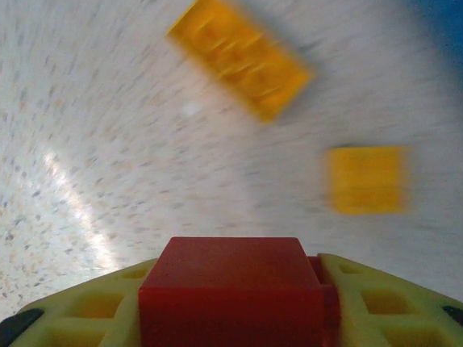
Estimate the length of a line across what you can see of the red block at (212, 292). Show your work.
Real size: about 4.2 cm
Edges: (139, 292), (335, 292)
Size in the image = 335 - 139 = 196 px
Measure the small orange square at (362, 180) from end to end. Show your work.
Real size: about 3.4 cm
Edges: (330, 181), (405, 179)
Size in the image = sqrt((405 - 330)^2 + (181 - 179)^2) = 75 px
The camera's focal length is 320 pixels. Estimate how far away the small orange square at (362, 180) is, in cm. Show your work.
Distance from the camera = focal length * real size / size in the image = 320 * 3.4 / 75 = 14.5 cm
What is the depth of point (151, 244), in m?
0.168
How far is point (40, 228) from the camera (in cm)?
16.9
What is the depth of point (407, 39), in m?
0.165
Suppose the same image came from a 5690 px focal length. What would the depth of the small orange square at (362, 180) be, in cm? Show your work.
Distance from the camera = focal length * real size / size in the image = 5690 * 3.4 / 75 = 257.9 cm
